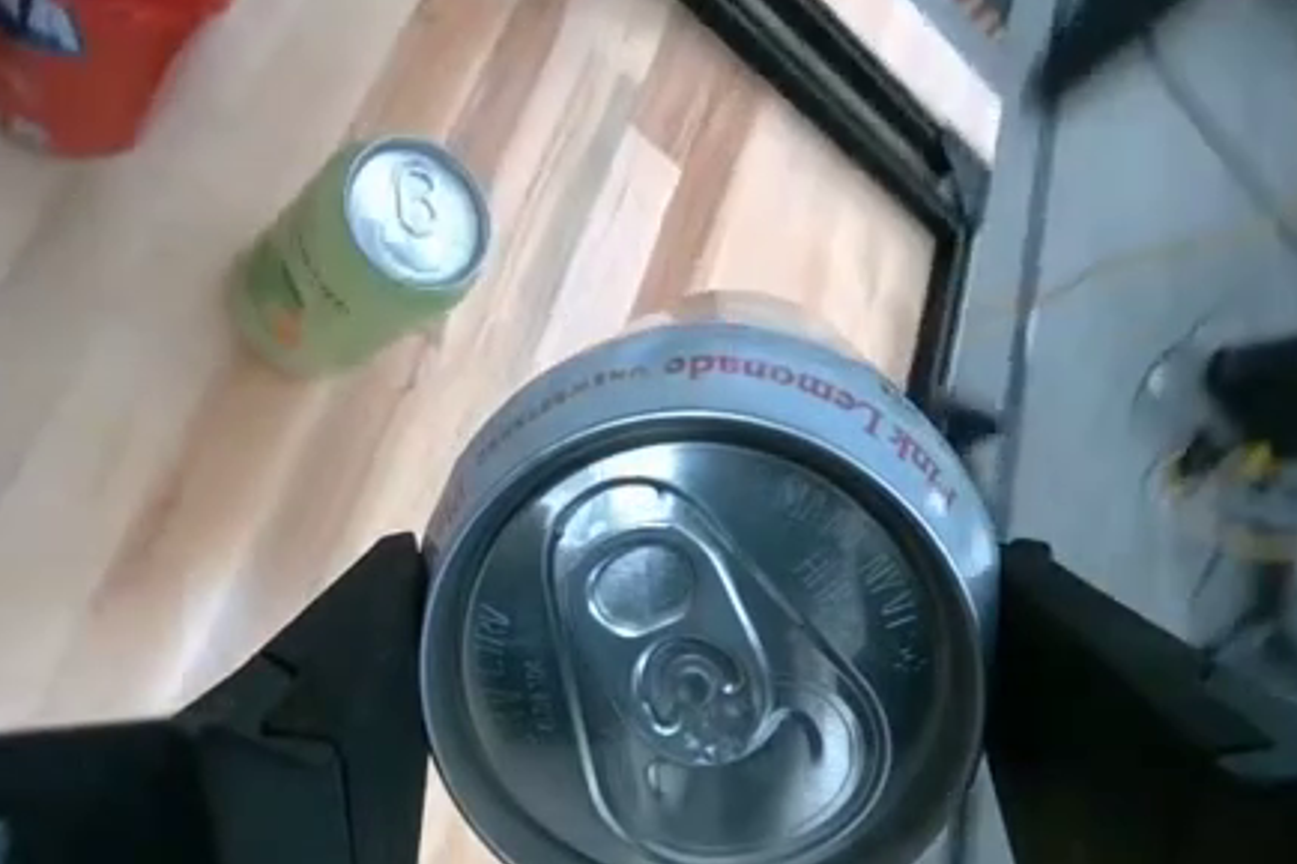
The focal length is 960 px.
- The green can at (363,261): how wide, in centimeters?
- 5.9 centimeters
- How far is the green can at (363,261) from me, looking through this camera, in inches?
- 12.7 inches
